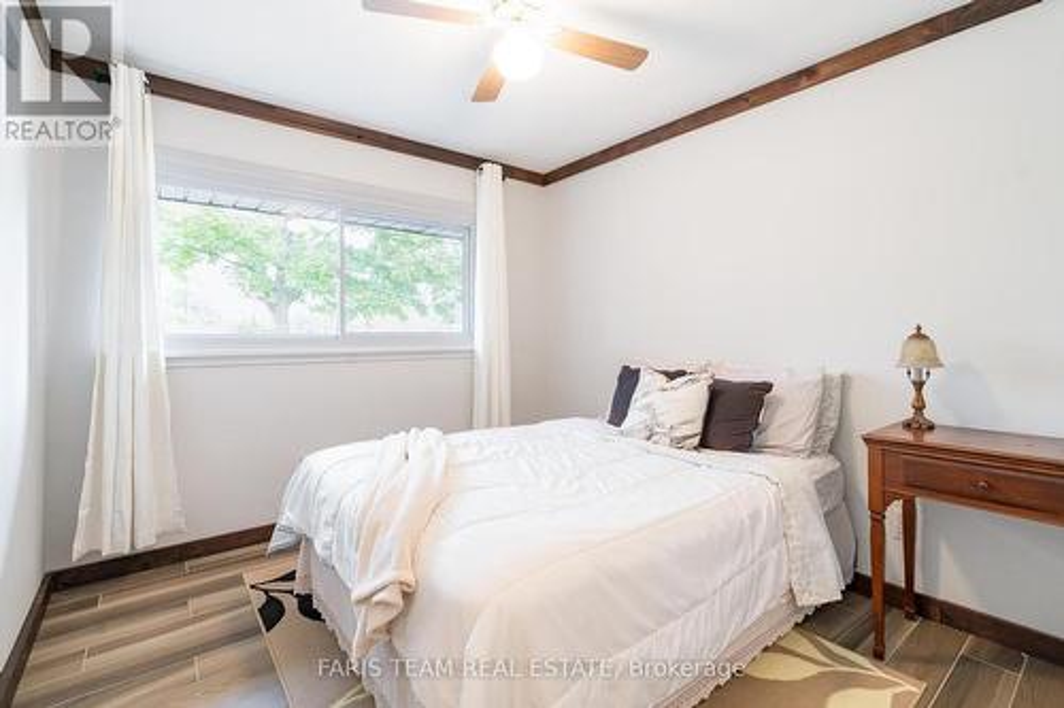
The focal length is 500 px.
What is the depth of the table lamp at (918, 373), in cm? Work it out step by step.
Endpoints: (920, 324), (905, 427)
Physical size ≈ 39.5 cm
Apparent size = √((920 − 905)² + (427 − 324)²) = 104 px
Depth = focal length × physical size / apparent size = 500 × 39.5 / 104 = 189.9 cm
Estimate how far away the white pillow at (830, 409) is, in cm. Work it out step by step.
Endpoints: (835, 373), (822, 455)
Physical size ≈ 38.5 cm
Apparent size = √((835 − 822)² + (455 − 373)²) = 83 px
Depth = focal length × physical size / apparent size = 500 × 38.5 / 83 = 231.9 cm
